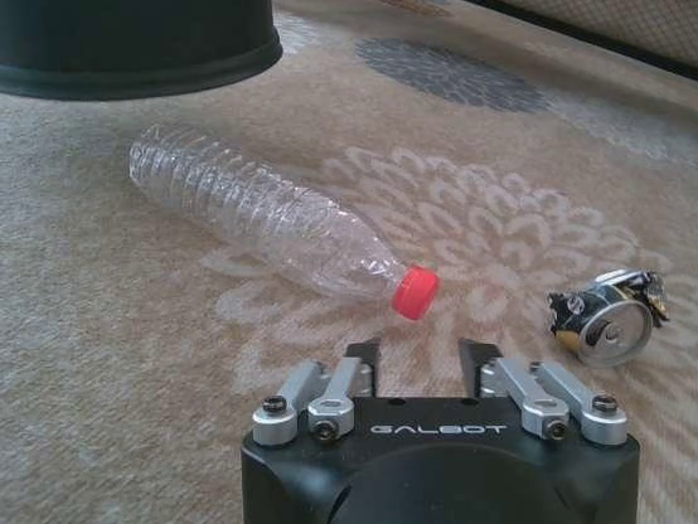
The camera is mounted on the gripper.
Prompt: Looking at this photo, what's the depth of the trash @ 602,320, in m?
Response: About 0.319 m

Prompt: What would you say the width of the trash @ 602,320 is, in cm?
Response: About 7.7 cm

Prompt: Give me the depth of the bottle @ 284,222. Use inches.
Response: About 11.9 in

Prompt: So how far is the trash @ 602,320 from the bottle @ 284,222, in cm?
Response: About 21.3 cm

